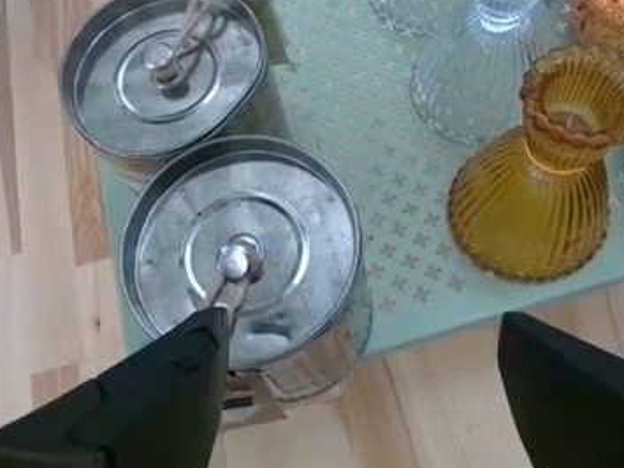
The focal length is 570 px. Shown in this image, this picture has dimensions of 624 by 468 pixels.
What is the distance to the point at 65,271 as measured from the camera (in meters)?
0.44

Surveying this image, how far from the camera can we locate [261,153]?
0.18m

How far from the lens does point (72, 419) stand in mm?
64

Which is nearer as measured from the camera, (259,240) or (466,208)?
(259,240)

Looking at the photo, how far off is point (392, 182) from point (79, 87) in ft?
0.46

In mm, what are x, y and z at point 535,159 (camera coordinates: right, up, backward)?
(78, 26, -199)

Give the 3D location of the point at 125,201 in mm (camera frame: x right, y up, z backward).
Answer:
(-91, 16, -278)

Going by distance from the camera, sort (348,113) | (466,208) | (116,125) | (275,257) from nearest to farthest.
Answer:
(275,257) < (116,125) < (466,208) < (348,113)

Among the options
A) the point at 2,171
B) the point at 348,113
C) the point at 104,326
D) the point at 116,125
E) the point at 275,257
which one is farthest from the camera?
the point at 2,171

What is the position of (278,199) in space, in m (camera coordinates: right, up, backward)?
(-0.010, 0.010, -0.175)

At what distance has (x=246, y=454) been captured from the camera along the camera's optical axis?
0.38 metres

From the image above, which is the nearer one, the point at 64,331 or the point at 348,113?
the point at 348,113

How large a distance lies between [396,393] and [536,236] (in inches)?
7.50

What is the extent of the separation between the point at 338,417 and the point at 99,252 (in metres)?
0.22

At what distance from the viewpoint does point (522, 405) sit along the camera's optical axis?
9.6cm

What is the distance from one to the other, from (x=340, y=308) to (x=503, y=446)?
0.820 ft

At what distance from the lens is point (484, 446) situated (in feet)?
1.18

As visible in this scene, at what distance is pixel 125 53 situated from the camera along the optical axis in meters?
0.21

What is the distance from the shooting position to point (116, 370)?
7.8 cm

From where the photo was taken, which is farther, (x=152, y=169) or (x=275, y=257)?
(x=152, y=169)

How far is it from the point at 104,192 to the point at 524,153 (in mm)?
196

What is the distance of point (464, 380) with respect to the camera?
1.227 feet

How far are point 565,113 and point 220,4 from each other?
0.12 meters
